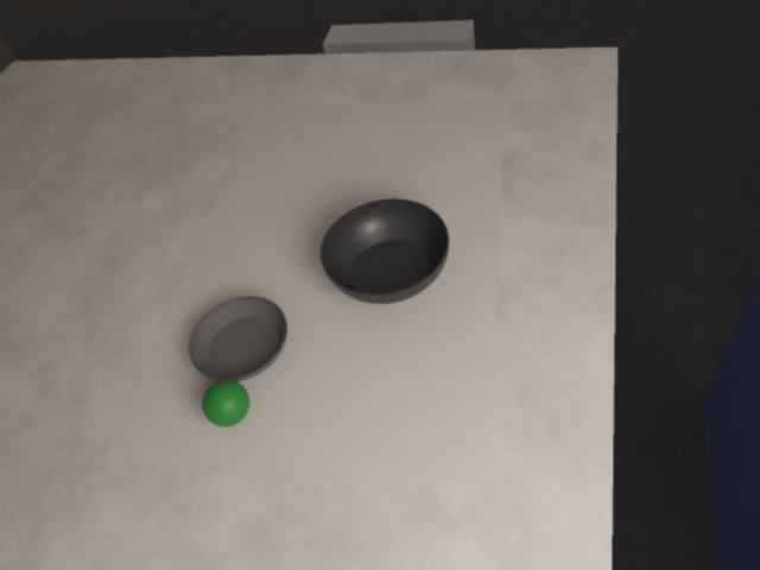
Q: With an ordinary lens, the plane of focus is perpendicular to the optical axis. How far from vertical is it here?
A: 50 degrees
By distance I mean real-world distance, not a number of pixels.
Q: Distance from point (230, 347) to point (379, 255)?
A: 18 cm
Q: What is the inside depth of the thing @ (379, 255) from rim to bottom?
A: 4 cm
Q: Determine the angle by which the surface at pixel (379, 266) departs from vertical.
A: 90 degrees
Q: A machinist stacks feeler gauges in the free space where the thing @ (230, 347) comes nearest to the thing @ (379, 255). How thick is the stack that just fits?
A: 6 cm
